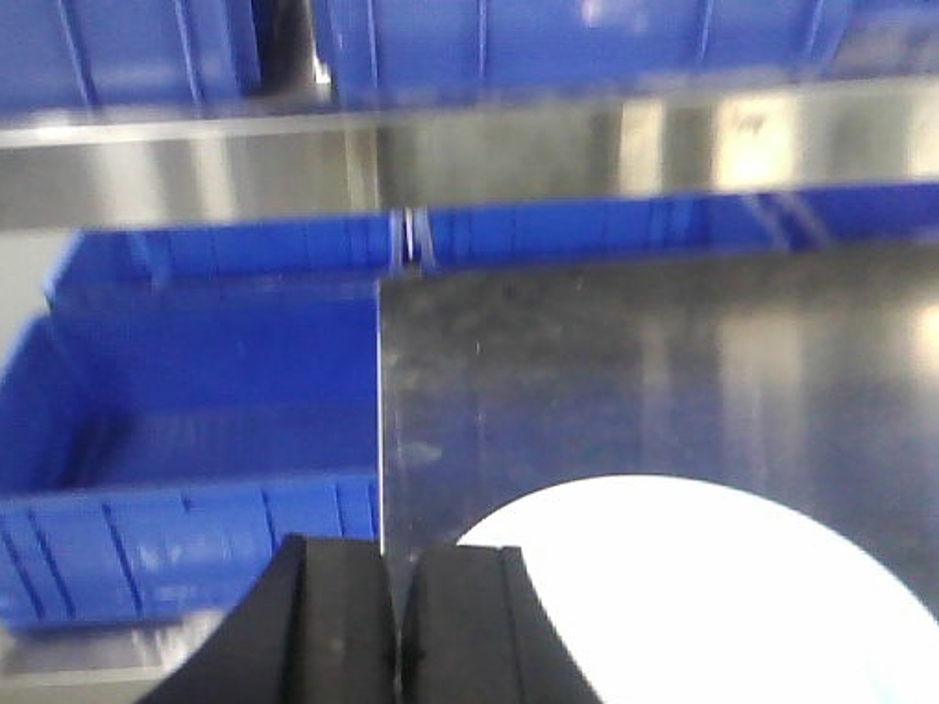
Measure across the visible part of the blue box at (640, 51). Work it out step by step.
Physical size ≈ 31.0 cm
Endpoints: (320, 51), (832, 51)
Apparent size = 832 - 320 = 512 px
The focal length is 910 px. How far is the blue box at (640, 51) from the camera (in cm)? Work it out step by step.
Depth = focal length × physical size / apparent size = 910 × 31.0 / 512 = 55.1 cm
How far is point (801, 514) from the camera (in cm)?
39.1
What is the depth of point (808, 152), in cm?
52.6
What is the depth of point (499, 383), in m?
0.480
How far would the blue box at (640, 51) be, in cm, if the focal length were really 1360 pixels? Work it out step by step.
Depth = focal length × physical size / apparent size = 1360 × 31.0 / 512 = 82.3 cm
